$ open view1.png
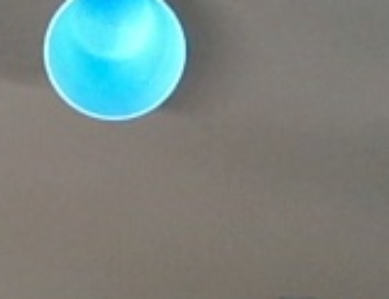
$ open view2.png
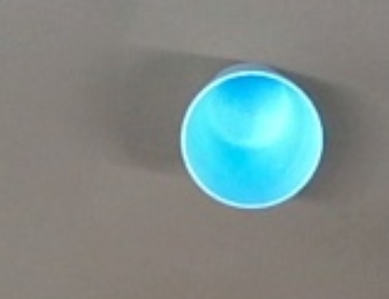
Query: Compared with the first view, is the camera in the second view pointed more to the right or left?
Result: Left
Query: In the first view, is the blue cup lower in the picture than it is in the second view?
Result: No
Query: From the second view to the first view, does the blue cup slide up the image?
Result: Yes
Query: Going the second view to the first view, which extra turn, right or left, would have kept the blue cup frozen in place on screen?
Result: Left
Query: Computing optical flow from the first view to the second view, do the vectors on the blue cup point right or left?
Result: Right
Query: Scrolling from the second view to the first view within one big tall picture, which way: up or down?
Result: Down
